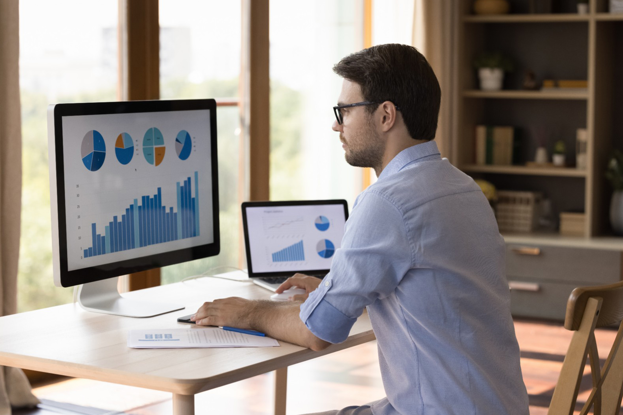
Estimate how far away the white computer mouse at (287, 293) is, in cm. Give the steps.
Edge pixels: (272, 300), (302, 288)
True size across the line of sight ≈ 8.4 cm
Size in pixels = √((302 − 272)² + (300 − 288)²) = 32 px
Focal length ≈ 1470 px
Depth = focal length × true size ÷ size in pixels = 1470 × 8.4 ÷ 32 = 385.9 cm
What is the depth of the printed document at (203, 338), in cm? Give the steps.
Edge pixels: (127, 341), (276, 339)
True size across the line of sight ≈ 30.4 cm
Size in pixels = √((276 − 127)² + (341 − 339)²) = 149 px
Depth = focal length × true size ÷ size in pixels = 1470 × 30.4 ÷ 149 = 299.9 cm
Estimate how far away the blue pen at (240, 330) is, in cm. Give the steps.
Edge pixels: (221, 327), (265, 334)
True size across the line of sight ≈ 9.5 cm
Size in pixels = √((265 − 221)² + (334 − 327)²) = 45 px
Depth = focal length × true size ÷ size in pixels = 1470 × 9.5 ÷ 45 = 310.3 cm
